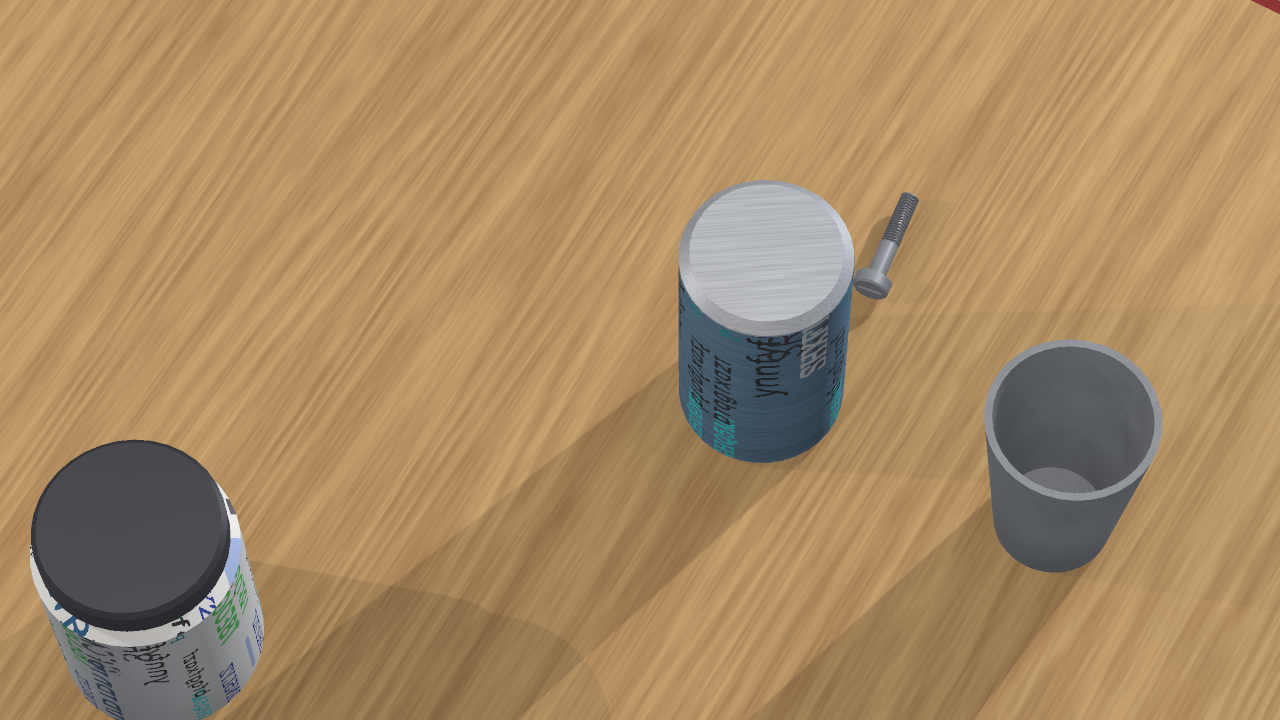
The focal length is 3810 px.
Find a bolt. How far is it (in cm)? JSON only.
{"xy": [886, 251], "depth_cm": 154.8}
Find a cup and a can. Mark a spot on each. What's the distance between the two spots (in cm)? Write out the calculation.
Cup: pixel (1069, 446), depth: about 149.8 cm
Can: pixel (763, 319), depth: about 141.1 cm
Gap in the image plane: about 13.3 cm
Depth gap = 149.8 - 141.1 = 8.7 cm
Total distance = sqrt(gap in the image plane^2 + depth gap^2) = sqrt(13.3^2 + 8.7^2) = 15.9 cm
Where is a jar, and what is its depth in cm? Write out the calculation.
Pixel: (146, 582)
Edge pixels: (45, 610), (247, 556)
Apparent size = sqrt((247 - 45)^2 + (610 - 556)^2) = 209 px
Physical size: about 7.6 cm
Depth = focal length * physical size / apparent size = 3810 * 7.6 / 209 = 138.5 cm
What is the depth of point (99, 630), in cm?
138.9
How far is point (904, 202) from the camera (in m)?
1.559
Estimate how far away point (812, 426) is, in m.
1.499
